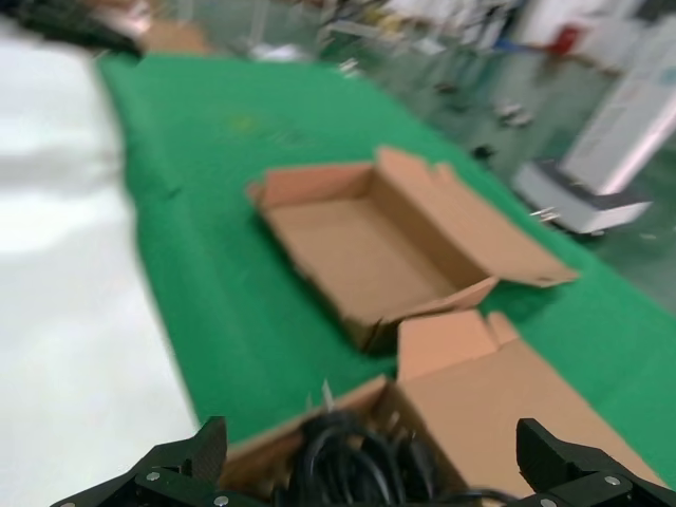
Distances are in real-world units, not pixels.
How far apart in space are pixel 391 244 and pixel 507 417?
0.264m

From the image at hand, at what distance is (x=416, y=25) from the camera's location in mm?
5537

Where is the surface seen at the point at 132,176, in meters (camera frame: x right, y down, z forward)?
(-0.251, -0.096, 0.497)

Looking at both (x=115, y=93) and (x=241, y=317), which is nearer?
(x=241, y=317)

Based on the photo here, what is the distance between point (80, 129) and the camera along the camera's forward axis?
56.8 cm

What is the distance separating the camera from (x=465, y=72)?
4.776 metres

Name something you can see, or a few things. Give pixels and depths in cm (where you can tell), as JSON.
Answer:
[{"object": "cables", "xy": [350, 454]}, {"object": "cable-filled box", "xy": [507, 412]}, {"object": "empty box", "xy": [371, 243], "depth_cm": 54.9}]

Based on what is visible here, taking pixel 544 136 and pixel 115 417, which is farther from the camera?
pixel 544 136

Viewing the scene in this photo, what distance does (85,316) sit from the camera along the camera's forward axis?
0.361m

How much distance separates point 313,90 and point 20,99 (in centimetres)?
52.9

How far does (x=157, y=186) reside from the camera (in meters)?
0.491

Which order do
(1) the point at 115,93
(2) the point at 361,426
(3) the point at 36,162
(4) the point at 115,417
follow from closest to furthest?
1. (2) the point at 361,426
2. (4) the point at 115,417
3. (3) the point at 36,162
4. (1) the point at 115,93

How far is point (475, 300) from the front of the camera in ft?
1.542

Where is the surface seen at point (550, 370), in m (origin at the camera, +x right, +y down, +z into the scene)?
(0.235, 0.127, 0.458)

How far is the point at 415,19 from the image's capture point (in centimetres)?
550.4

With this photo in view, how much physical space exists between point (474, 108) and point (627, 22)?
3926mm

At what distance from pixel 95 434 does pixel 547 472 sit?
30.1cm

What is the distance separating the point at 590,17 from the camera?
19.484ft
